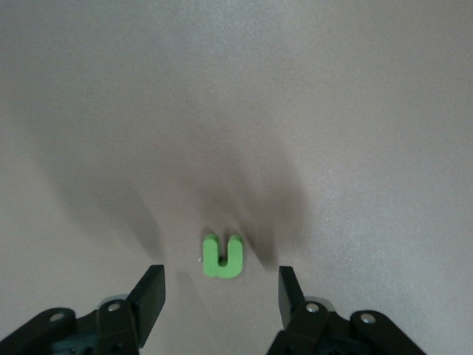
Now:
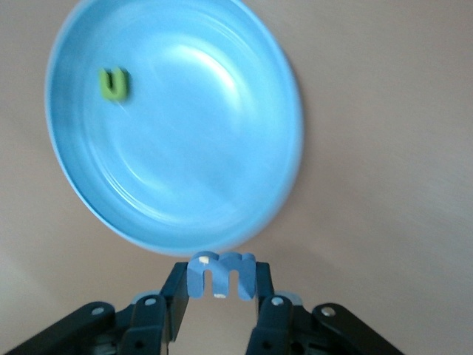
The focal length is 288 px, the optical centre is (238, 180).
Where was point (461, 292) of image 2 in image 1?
[347, 67]
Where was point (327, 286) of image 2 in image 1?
[168, 29]
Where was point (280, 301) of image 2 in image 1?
on the gripper
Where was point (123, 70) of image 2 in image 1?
out of view
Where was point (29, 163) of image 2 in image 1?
out of view
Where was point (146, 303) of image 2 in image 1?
on the gripper
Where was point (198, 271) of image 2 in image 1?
moved
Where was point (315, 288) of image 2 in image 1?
[150, 29]
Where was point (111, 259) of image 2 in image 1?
out of view
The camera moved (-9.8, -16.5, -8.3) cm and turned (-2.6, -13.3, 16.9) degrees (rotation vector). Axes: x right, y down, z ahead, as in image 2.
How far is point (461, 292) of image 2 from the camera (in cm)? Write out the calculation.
Same point in image 1: (347, 67)
Lens distortion: small
Corrected for the turn = (347, 67) rotated by (2.6, 13.3, -16.9) degrees = (388, -3)
Shift in y = -3 - 292 = -295 px
Pixels from centre = -3 - 180 = -183 px
Depth = (focal length · move down - pixels from centre · move ahead) / shift = (288 · (-16.5) - (-183) · (-8.3)) / (-295) = (-4752 - 1518.9) / (-295) = -6270.9 / (-295) = 21.3 cm
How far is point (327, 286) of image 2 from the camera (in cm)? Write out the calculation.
Same point in image 1: (168, 29)
Lens distortion: small
Corrected for the turn = (168, 29) rotated by (2.6, 13.3, -16.9) degrees = (193, 36)
Shift in y = 36 - 286 = -250 px
Pixels from centre = 36 - 180 = -144 px
Depth = (focal length · move down - pixels from centre · move ahead) / shift = (288 · (-16.5) - (-144) · (-8.3)) / (-250) = (-4752 - 1195.2) / (-250) = -5947.2 / (-250) = 23.8 cm
